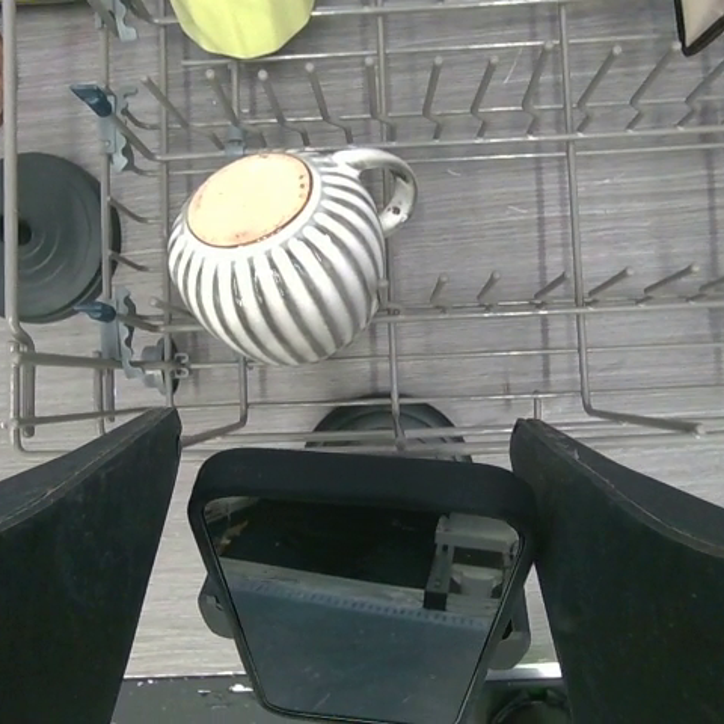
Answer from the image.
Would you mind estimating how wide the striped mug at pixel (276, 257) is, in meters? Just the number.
0.097
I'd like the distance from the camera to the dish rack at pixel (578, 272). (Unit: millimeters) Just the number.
370
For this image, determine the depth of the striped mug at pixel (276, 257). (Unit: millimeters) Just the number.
241
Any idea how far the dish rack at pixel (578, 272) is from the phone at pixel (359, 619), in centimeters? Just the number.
29.3
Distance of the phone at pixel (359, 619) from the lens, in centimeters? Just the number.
14.2
